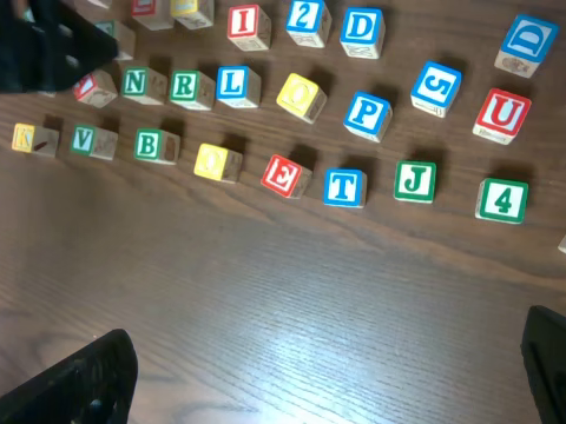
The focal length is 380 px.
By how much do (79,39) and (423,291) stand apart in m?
0.342

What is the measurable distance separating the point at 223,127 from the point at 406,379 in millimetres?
290

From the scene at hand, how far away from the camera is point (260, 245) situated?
14.62 inches

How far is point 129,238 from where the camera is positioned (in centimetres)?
43.0

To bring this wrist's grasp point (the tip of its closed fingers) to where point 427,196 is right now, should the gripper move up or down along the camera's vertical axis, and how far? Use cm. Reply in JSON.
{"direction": "up", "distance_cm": 4.7}

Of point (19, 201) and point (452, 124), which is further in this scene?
point (19, 201)

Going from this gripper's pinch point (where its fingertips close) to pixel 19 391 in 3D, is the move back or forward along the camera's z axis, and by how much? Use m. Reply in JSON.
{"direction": "back", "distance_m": 0.024}

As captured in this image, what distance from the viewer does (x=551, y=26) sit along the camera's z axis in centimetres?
25.6

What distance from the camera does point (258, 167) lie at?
1.227 feet

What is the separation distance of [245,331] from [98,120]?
28.9 cm

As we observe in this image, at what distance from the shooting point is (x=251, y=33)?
346 millimetres

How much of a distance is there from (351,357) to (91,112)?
1.278 ft

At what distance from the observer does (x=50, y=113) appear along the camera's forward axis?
1.569ft

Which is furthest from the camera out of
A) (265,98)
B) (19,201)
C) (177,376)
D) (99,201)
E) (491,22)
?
(19,201)

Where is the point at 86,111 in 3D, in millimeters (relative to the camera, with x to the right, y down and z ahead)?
(-224, -116, 457)

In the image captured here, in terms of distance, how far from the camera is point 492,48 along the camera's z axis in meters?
0.298

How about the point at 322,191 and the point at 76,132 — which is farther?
the point at 76,132

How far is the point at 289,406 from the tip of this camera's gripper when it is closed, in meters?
0.301

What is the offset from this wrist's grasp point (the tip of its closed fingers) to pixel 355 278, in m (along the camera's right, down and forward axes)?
(0.057, 0.025, 0.241)

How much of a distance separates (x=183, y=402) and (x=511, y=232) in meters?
0.353

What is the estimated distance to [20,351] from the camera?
1.598 ft

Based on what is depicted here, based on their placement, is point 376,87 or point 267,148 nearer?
point 376,87

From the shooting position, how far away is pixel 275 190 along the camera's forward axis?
0.334m

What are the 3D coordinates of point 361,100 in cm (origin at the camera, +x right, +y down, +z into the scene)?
(6.5, -9.1, 30.7)

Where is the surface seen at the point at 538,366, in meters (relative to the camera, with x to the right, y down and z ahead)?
(0.059, 0.036, 0.083)

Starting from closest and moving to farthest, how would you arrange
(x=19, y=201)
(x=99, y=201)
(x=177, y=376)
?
1. (x=177, y=376)
2. (x=99, y=201)
3. (x=19, y=201)

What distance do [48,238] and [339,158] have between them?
0.360 m
